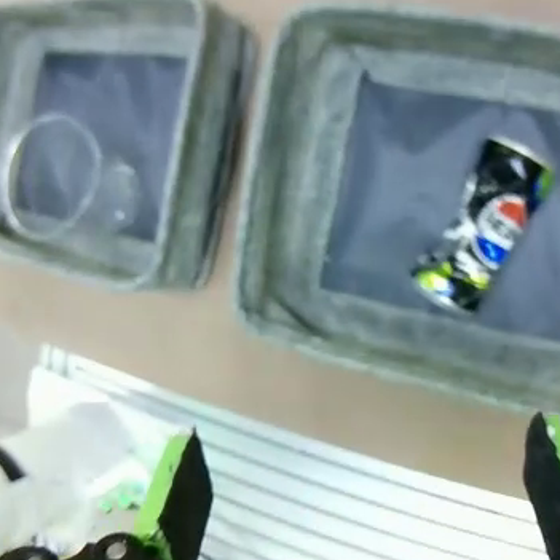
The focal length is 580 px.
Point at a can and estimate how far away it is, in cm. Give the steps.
Pixel: (485, 222)
Endpoints: (438, 304), (527, 148)
Size in the image = sqrt((527 - 438)^2 + (304 - 148)^2) = 180 px
Real size ≈ 11.3 cm
Depth = focal length * real size / size in the image = 580 * 11.3 / 180 = 36.4 cm
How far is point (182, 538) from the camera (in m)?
0.11
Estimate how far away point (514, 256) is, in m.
0.39
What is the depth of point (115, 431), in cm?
64.8
